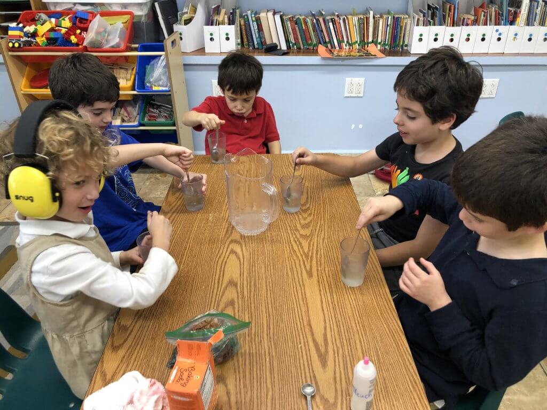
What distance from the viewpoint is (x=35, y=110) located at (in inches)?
32.5

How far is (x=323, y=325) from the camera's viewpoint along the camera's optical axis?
0.89m

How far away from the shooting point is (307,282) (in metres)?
1.01

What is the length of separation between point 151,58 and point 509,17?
2880 mm

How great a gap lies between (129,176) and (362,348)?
1287 mm

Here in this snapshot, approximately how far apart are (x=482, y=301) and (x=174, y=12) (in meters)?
3.18

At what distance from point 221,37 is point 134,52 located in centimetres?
69

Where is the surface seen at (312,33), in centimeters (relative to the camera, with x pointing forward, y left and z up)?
(314, -33, 143)

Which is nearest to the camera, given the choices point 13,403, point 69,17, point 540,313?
point 540,313

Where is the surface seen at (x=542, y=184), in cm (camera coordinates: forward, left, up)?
(74, -52, 4)

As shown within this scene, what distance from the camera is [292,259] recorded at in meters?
1.10

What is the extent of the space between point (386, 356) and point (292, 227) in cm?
53

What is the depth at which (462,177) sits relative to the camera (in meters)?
0.84

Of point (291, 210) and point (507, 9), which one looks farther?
point (507, 9)

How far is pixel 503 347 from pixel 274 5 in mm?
3190

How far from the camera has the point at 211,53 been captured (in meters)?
3.10

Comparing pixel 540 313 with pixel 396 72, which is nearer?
pixel 540 313

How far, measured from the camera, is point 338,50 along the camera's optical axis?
314cm

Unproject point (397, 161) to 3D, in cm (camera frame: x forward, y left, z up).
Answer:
(159, -52, 18)

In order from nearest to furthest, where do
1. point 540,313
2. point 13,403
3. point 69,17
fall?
1. point 540,313
2. point 13,403
3. point 69,17

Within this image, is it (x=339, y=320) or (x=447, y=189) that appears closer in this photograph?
(x=339, y=320)

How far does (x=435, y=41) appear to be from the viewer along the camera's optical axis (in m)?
3.06

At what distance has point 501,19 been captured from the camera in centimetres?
305
